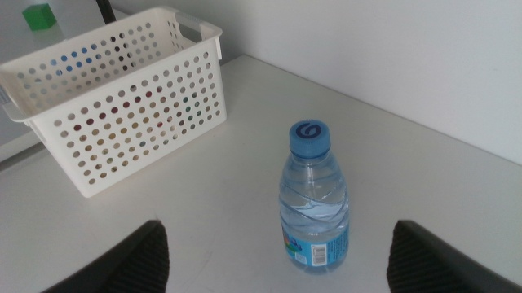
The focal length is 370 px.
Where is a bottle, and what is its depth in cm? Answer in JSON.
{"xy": [312, 186], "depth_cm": 27.9}
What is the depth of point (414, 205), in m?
0.42
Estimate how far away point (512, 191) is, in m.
0.42
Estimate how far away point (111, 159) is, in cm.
47.7
